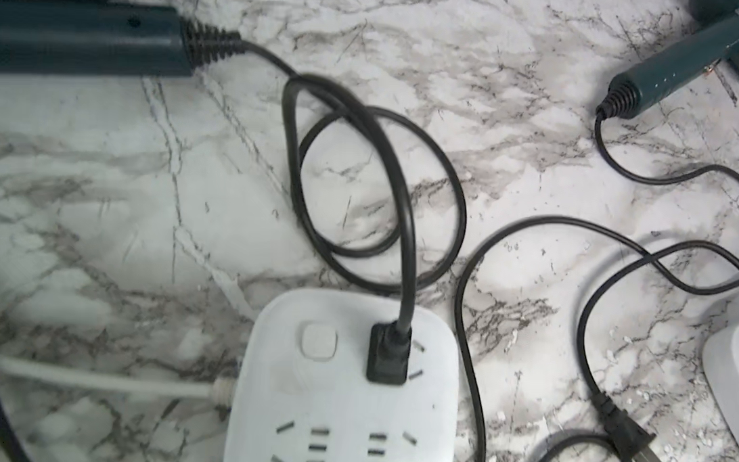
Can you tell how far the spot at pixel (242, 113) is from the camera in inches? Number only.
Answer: 11.7
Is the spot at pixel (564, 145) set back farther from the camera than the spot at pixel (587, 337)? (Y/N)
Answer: Y
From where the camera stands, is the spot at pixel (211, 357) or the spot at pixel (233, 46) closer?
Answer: spot at pixel (211, 357)
